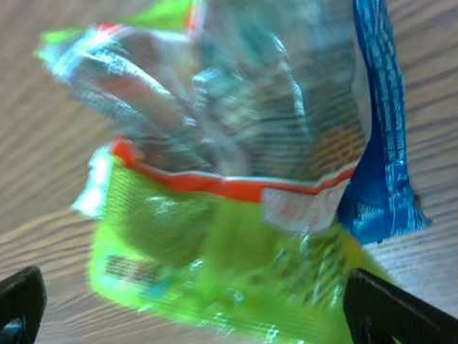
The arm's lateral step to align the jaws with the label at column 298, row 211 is 4 cm right.
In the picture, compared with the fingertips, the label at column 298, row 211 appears higher.
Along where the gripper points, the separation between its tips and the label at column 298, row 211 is 4 cm.
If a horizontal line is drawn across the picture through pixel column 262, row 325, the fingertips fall above it.
